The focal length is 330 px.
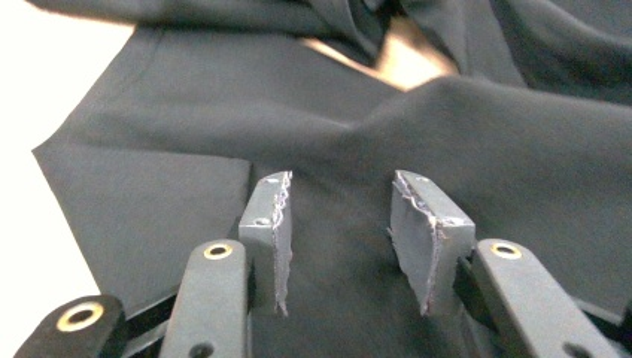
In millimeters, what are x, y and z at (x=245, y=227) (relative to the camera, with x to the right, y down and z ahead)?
(-16, 11, 73)

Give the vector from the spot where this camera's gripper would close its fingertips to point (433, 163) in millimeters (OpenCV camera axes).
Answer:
(35, -12, 8)

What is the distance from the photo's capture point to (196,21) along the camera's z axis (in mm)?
196

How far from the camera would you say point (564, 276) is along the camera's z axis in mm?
99

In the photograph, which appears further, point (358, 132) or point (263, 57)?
point (263, 57)

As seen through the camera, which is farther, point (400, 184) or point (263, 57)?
point (263, 57)

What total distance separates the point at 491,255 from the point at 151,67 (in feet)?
0.66

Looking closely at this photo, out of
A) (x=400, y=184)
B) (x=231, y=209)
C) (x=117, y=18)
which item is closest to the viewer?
(x=400, y=184)

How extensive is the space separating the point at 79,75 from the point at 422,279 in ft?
0.69

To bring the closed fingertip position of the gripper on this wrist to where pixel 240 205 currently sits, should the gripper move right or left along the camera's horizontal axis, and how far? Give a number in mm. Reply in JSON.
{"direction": "left", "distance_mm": 42}

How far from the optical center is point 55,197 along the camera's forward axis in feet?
0.46

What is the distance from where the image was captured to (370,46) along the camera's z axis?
18.6 centimetres

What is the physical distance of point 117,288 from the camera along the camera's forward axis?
113mm

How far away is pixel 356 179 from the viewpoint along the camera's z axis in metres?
0.14

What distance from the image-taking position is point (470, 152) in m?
0.12

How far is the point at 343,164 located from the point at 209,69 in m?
0.10

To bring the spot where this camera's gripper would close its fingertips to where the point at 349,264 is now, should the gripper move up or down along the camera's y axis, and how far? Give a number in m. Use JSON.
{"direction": "down", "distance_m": 0.026}

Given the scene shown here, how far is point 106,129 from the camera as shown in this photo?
16.9 cm

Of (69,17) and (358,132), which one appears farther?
(69,17)

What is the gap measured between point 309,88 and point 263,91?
25 mm

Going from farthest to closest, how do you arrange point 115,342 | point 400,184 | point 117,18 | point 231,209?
point 117,18 > point 231,209 > point 400,184 > point 115,342

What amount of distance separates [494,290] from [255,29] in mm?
189

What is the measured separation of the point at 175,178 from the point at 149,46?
9.8 cm

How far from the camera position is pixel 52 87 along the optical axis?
0.591 ft

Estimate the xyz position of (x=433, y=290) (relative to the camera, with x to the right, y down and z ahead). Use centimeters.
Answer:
(2.7, 2.6, 7.5)

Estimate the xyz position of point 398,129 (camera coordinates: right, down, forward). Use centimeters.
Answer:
(3.3, -2.0, 12.8)

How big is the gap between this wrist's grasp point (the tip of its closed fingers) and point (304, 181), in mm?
37
